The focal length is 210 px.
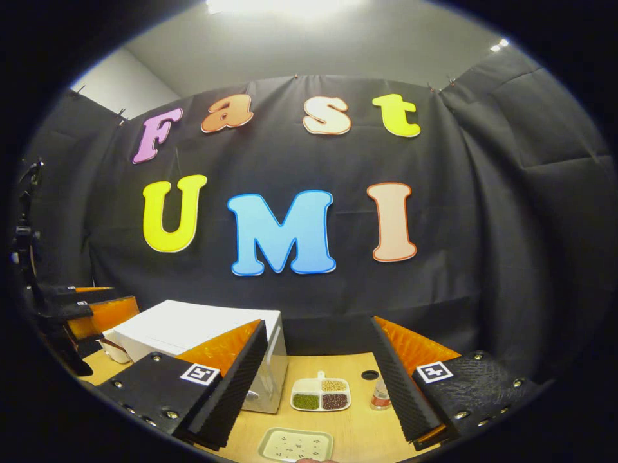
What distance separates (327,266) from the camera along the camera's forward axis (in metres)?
0.615

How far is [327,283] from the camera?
61.1 cm

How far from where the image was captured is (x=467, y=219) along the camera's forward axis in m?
0.579

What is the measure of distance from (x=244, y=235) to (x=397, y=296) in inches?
21.18

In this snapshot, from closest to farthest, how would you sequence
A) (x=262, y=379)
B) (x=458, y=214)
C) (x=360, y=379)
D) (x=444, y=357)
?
(x=444, y=357), (x=262, y=379), (x=360, y=379), (x=458, y=214)

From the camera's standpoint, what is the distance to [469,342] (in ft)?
1.647

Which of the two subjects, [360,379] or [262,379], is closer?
[262,379]

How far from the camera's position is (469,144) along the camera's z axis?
56.4cm

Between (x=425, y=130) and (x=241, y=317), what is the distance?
995mm

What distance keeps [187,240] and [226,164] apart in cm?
32.9

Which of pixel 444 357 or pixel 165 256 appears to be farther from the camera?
pixel 165 256

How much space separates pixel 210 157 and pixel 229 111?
25.6 centimetres

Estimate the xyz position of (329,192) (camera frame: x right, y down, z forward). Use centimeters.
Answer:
(6.3, -13.9, 63.4)

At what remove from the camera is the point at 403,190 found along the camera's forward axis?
62.2 cm

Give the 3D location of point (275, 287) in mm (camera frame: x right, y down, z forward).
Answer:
(-105, 197, 616)

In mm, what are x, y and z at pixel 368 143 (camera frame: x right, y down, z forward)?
(209, -359, 647)

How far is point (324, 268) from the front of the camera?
615 mm

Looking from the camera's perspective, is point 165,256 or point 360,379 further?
point 165,256

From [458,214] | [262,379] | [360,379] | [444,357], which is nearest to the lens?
[444,357]

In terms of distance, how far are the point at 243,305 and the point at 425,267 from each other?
0.623 metres

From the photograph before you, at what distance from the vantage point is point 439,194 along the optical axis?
0.610 meters

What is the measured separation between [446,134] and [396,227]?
1.743 ft

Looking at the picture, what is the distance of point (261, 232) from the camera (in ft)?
2.063
